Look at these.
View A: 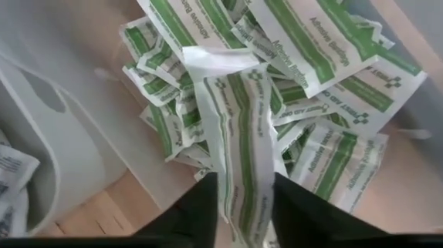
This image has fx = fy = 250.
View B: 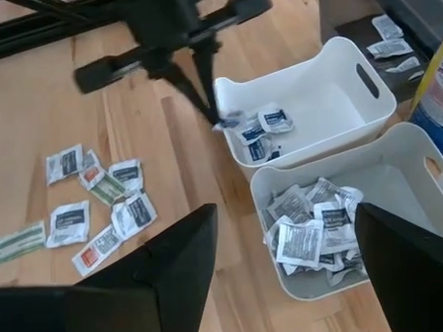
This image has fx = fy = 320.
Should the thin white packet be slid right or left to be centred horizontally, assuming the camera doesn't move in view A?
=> Left
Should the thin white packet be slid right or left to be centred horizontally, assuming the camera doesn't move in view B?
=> Right
